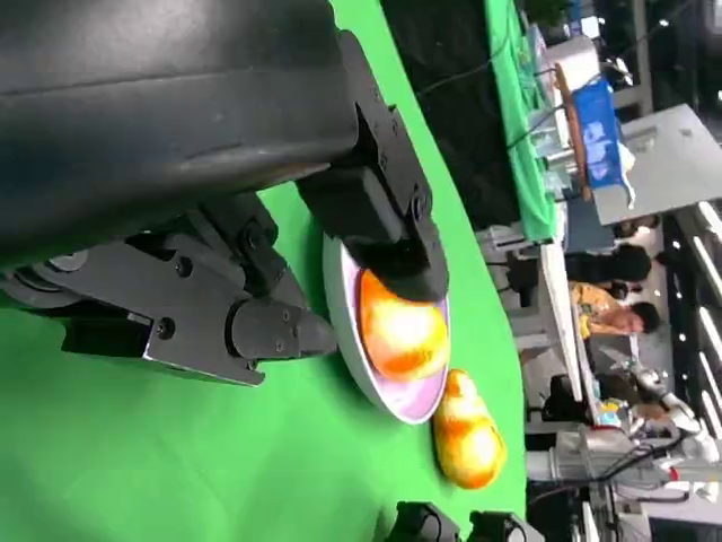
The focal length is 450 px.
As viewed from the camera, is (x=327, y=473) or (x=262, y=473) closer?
(x=262, y=473)

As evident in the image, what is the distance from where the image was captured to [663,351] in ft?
16.341

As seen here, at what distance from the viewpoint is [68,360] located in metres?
0.139

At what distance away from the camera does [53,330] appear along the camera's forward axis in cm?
13.6

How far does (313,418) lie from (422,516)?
0.093 meters

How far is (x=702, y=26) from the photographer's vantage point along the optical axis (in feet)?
15.728

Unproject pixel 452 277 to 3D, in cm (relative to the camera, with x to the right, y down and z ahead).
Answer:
(10.4, 0.5, 54.0)

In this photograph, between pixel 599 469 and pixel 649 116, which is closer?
pixel 649 116

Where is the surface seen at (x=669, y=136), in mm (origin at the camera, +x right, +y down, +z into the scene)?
(976, -443, 1418)

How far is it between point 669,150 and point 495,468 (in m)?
1.408

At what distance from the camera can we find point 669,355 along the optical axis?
16.279 feet

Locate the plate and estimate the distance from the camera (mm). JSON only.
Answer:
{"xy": [363, 383], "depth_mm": 261}

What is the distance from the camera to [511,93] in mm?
877

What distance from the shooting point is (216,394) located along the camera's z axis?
188 millimetres

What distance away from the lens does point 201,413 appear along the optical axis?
180mm

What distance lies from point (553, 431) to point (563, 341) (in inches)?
84.21

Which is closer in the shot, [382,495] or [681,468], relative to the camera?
[382,495]

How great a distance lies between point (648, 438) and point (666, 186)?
179.7 cm

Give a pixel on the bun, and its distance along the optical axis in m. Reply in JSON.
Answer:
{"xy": [468, 434], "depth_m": 0.380}
